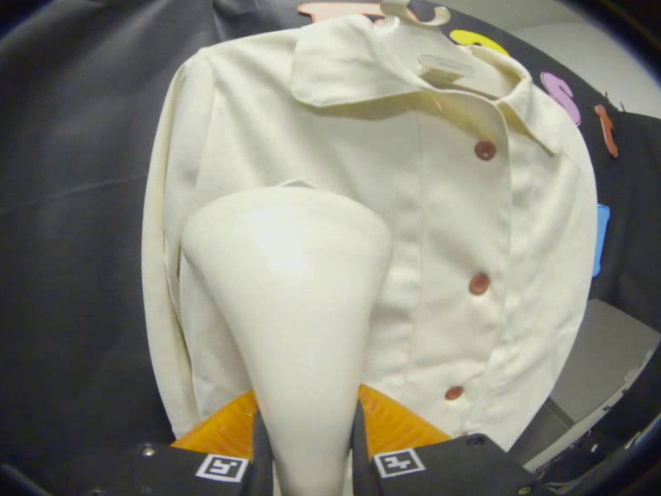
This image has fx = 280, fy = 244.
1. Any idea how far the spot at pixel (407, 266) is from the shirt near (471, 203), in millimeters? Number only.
62
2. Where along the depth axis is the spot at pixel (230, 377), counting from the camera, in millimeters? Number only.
165
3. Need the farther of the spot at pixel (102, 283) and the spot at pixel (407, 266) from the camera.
spot at pixel (102, 283)
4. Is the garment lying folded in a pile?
No, it's hanging up
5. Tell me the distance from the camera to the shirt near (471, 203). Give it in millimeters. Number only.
155
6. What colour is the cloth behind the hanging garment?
Black
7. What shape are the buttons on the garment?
Round
